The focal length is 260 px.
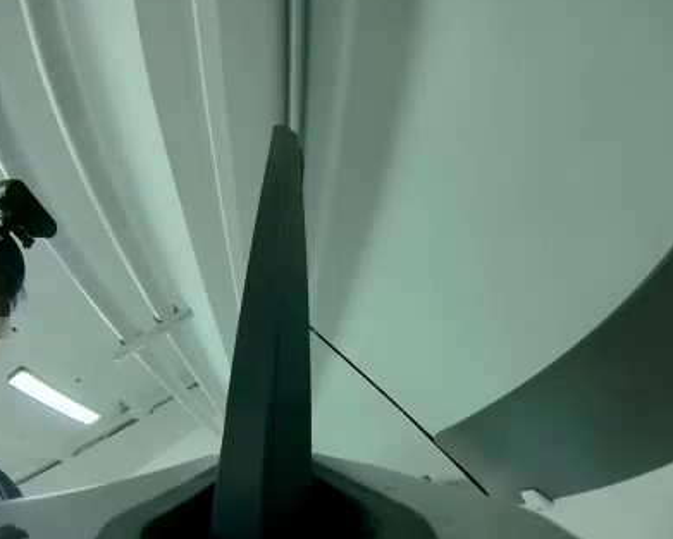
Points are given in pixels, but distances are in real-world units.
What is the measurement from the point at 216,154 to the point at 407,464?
1.444 meters

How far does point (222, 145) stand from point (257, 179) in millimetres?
160

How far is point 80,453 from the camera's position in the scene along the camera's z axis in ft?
4.687

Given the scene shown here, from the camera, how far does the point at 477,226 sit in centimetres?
55.0

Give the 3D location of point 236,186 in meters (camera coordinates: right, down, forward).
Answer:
(-0.318, -0.286, 0.824)

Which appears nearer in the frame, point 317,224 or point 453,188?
point 453,188

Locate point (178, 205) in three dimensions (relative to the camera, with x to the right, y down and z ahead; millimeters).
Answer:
(-566, -260, 850)

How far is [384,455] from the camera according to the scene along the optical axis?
1095mm

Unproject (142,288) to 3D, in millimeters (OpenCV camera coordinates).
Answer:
(-788, 51, 874)

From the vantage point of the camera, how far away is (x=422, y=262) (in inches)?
26.87

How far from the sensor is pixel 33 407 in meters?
1.005

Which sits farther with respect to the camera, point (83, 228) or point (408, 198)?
point (83, 228)

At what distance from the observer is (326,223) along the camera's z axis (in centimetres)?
86.7

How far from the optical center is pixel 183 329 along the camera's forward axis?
1097 millimetres

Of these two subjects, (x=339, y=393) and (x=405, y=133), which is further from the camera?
(x=339, y=393)

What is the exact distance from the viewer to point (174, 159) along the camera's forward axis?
0.756 meters

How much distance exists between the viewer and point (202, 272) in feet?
3.358

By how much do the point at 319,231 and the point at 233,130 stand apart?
418 mm

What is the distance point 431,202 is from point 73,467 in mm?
3639

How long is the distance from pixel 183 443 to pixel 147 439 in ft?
1.414

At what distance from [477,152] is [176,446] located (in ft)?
9.930
